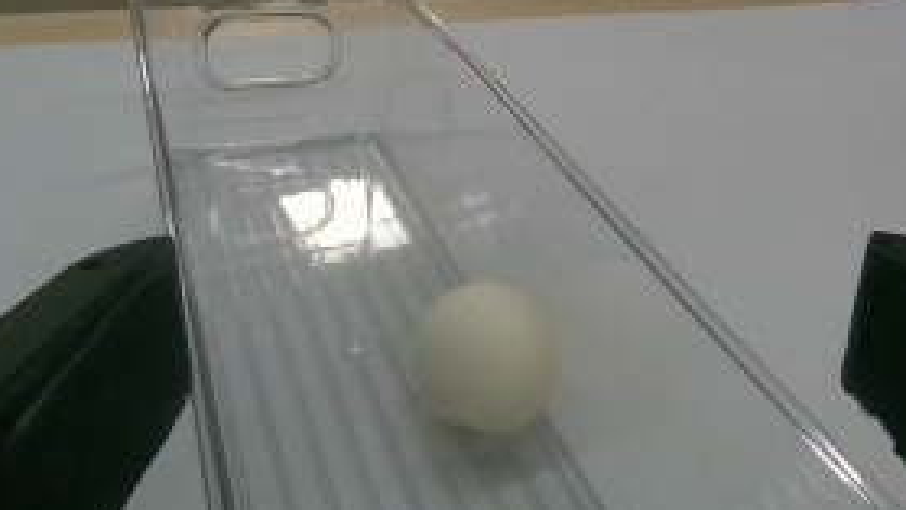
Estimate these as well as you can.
Input: the white ball, width
[cm] Leave out the unit.
Output: 3.8
Input: Please tell me the depth of the white ball as seen from the camera. [cm] Leave out the unit.
Output: 18.2
